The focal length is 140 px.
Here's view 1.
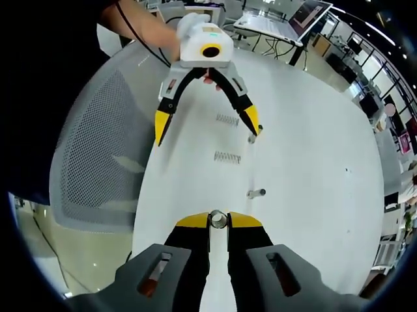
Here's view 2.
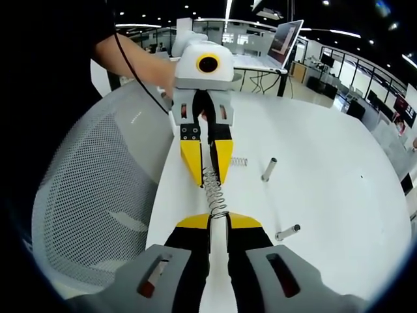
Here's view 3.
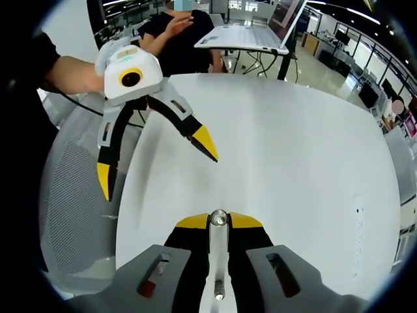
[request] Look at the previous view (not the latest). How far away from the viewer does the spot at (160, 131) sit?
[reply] Depth: 32.5 cm.
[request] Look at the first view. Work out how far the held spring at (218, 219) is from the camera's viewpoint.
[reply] About 11.9 cm.
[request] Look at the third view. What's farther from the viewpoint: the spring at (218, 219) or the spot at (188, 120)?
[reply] The spot at (188, 120), I'd say.
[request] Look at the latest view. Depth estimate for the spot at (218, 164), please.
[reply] That's 27.1 cm.
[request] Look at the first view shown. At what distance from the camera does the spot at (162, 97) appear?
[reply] About 17.4 cm from the camera.
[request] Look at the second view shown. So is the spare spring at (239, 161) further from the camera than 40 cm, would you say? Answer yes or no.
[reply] No.
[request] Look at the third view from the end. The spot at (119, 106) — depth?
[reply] Estimated at 21.6 cm.
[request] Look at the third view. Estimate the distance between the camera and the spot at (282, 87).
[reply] Approximately 41.2 cm.
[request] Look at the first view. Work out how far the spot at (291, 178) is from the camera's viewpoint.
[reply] It's 27.8 cm away.
